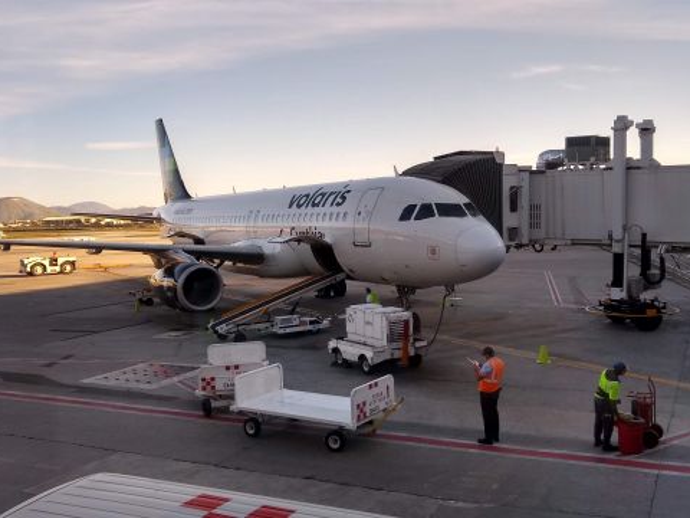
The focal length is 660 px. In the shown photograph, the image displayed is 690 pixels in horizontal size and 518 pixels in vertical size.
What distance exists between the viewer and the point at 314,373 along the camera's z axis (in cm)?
1613

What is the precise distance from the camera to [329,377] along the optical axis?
15.6 m

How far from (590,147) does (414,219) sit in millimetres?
10657

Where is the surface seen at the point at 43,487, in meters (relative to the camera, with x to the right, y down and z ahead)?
(-4.39, 3.32, 9.68)

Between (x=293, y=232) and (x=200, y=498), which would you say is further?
(x=293, y=232)

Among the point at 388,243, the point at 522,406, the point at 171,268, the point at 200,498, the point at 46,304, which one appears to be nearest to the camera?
the point at 200,498

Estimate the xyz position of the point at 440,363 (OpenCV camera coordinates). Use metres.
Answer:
(2.51, 2.73, 17.17)

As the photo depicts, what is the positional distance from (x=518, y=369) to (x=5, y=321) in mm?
20506

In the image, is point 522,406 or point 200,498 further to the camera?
point 522,406

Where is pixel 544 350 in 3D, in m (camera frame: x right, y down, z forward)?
(5.21, 2.39, 17.06)

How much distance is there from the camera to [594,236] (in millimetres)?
21805

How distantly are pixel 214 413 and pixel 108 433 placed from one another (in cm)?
204

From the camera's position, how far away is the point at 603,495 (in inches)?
349

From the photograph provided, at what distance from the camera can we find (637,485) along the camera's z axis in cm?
916

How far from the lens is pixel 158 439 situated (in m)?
11.7

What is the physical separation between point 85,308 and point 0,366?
1173 centimetres

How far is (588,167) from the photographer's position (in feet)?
73.3

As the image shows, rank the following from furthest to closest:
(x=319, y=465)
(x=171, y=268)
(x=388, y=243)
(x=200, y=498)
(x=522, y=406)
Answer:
(x=171, y=268)
(x=388, y=243)
(x=522, y=406)
(x=319, y=465)
(x=200, y=498)

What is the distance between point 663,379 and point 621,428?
5.49 metres

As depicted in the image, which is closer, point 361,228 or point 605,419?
point 605,419

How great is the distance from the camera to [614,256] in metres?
21.3

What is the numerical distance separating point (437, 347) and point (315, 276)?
572 cm

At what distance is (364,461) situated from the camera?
10.4 metres
